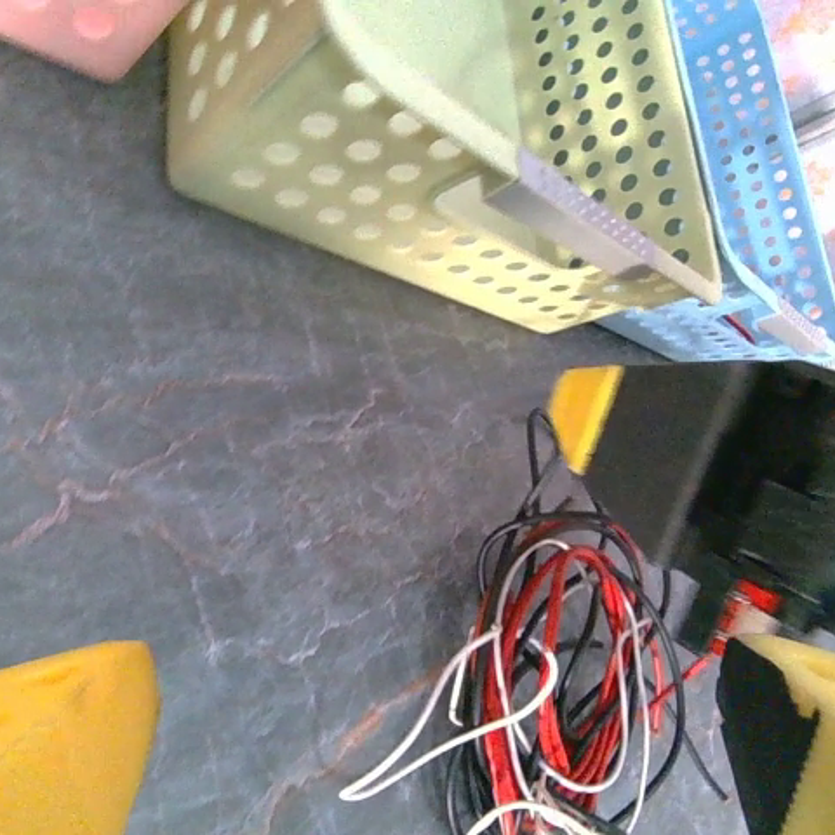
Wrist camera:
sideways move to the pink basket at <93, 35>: Left 8.7 centimeters
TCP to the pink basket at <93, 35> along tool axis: 12.5 centimeters
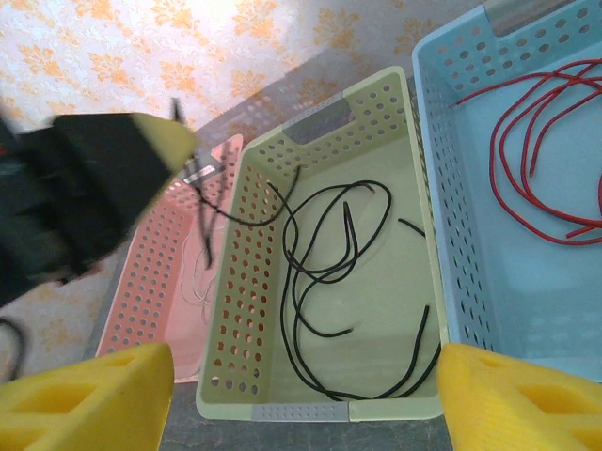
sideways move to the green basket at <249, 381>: Left 5.2 centimeters
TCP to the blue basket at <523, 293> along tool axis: 14.5 centimeters
